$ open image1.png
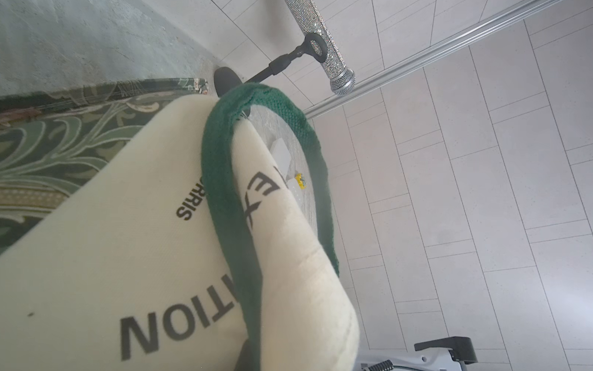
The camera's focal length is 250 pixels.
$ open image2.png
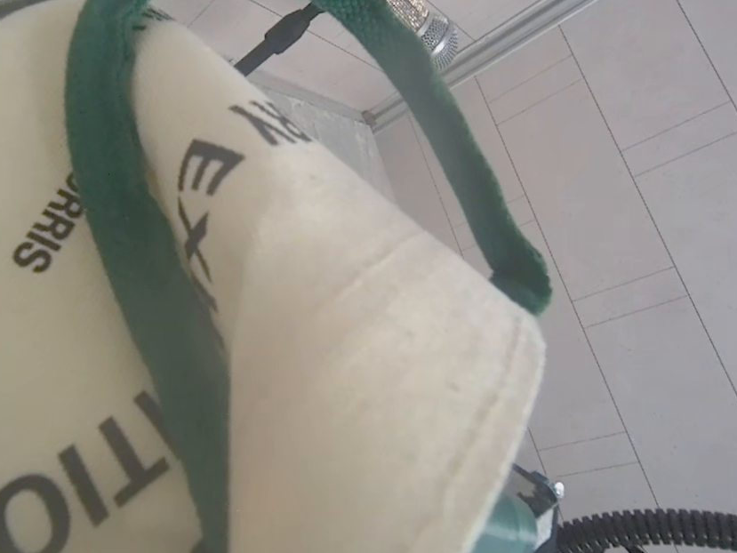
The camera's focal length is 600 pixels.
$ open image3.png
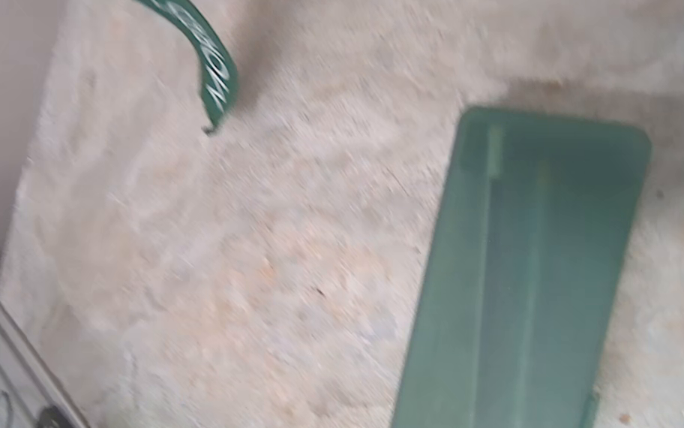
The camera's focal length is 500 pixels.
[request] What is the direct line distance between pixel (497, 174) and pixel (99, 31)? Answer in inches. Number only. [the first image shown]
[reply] 38.6
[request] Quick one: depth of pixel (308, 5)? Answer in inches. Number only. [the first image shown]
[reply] 17.2
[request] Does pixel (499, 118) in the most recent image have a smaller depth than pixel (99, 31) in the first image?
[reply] Yep
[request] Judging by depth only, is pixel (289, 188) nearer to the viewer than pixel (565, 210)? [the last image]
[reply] Nope
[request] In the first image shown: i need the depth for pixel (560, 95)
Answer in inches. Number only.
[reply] 29.5
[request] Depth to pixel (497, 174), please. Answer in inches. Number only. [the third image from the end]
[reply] 31.5
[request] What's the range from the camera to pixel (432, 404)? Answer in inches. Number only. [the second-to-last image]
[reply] 2.9
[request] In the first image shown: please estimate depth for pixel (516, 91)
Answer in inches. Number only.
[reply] 30.8
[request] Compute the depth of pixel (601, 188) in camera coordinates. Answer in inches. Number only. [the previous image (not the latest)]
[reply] 35.9
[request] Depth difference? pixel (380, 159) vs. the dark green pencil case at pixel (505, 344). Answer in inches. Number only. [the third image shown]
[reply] 2.1
